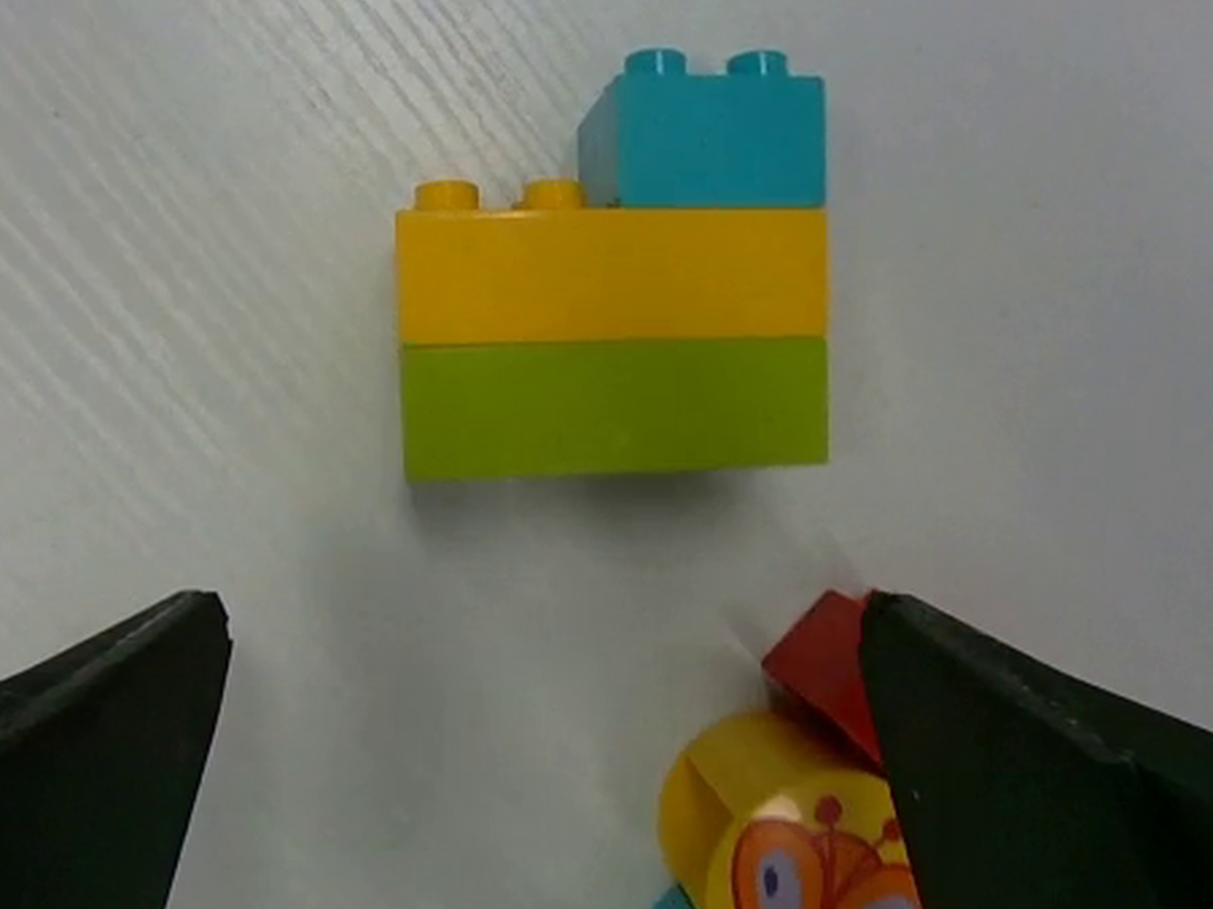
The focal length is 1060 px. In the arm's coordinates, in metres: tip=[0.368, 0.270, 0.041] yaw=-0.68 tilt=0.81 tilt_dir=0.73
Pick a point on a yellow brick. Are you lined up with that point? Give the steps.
Yellow brick: at (550, 270)
Going straight down, the gripper lands at: (507, 575)
Error right in the picture: about 0.002 m
Error up in the picture: about 0.048 m
Picture right, in the arm's axes = (cos(yaw), sin(yaw)) = (cos(-0.68), sin(-0.68)) = (0.778, -0.629)
Picture up, in the arm's axes = (-sin(yaw), cos(yaw)) = (0.629, 0.778)
Move = error right * picture right + error up * picture up = 0.002 * (0.778, -0.629) + 0.048 * (0.629, 0.778) = (0.032, 0.036) m
New position = tip + move = (0.368, 0.270) + (0.032, 0.036) = (0.400, 0.306) m
Length of the move = sqrt(0.032^2 + 0.036^2) = 0.048 m
Lined up (within 0.02 m)? 0.048 >= 0.02, so no
